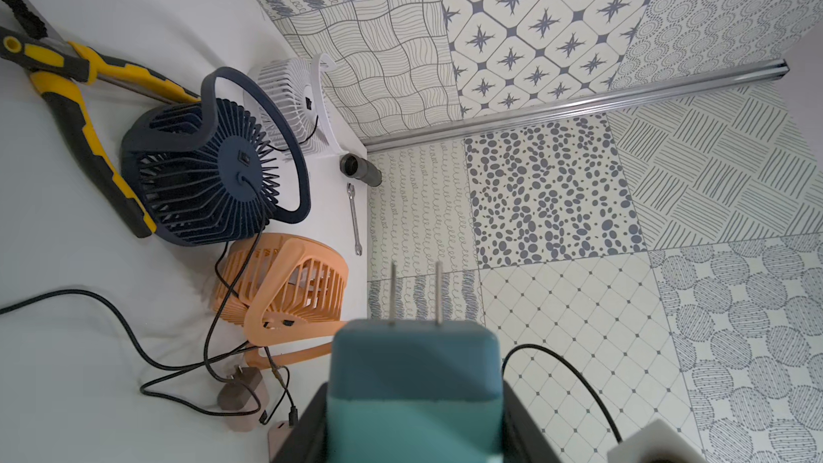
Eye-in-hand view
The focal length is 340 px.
| the orange fan @ [285, 305] horizontal side vs hand | left |
| finger-to-dark fan @ [198, 169] gap | 27 cm |
| axial distance tip to the orange fan @ [285, 305] | 20 cm |
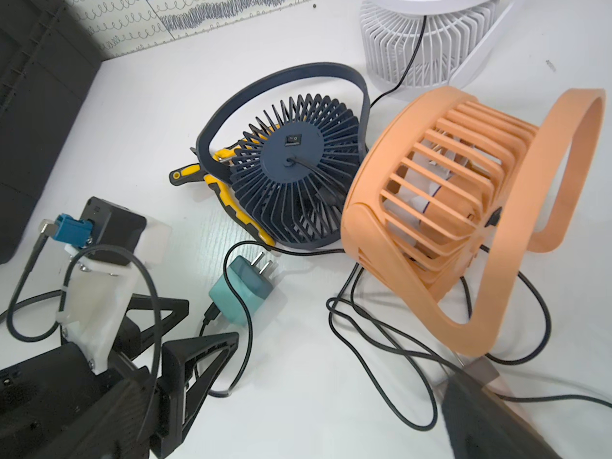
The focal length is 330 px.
| the orange fan @ [457, 160] horizontal side vs hand | right |
| finger-to-teal plug adapter @ [253, 287] gap | 20 cm |
| axial distance tip to the orange fan @ [457, 160] | 11 cm |
